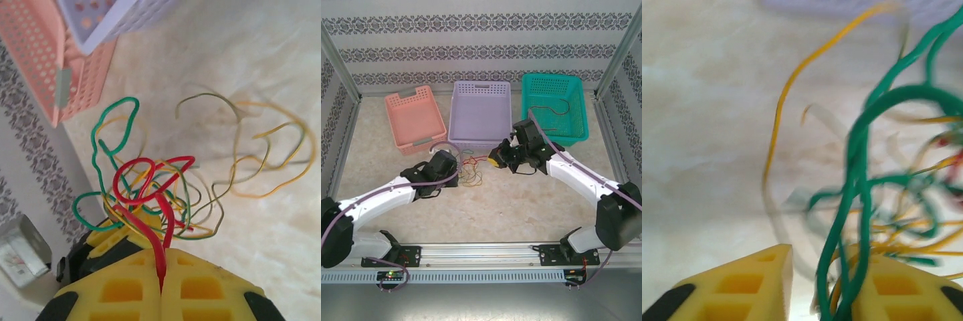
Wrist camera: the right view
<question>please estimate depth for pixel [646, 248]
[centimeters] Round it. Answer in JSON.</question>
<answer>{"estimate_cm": 16}</answer>
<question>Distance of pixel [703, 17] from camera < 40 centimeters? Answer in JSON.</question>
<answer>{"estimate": true}</answer>
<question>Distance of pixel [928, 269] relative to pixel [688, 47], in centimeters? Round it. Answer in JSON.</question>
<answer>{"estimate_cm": 24}</answer>
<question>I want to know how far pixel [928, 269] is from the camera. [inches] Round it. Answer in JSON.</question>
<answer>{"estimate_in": 8}</answer>
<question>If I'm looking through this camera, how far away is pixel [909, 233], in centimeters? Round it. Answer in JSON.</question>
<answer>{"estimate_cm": 19}</answer>
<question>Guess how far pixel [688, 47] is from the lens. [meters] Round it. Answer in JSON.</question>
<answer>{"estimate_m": 0.19}</answer>
